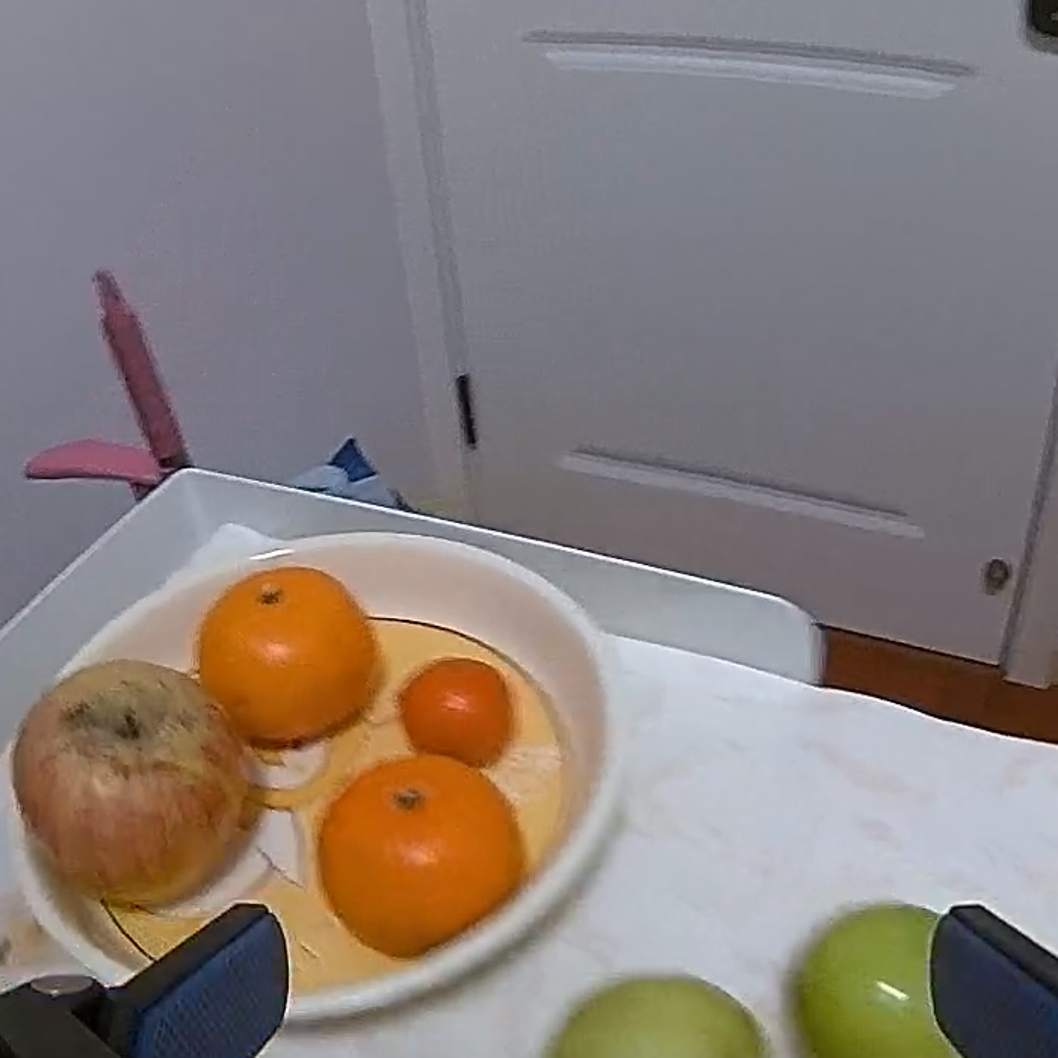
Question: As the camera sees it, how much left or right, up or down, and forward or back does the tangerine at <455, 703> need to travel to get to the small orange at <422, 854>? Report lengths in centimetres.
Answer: 0 cm left, then 4 cm down, then 6 cm back

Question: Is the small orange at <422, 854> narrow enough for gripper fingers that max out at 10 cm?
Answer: Yes

